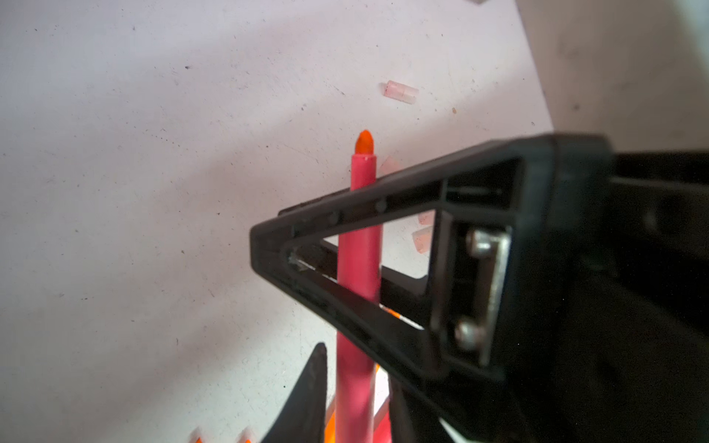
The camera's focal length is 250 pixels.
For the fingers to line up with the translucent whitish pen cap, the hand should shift 47 millimeters right.
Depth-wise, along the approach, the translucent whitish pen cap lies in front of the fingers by 250 millimeters.
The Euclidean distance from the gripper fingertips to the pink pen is 11 millimeters.
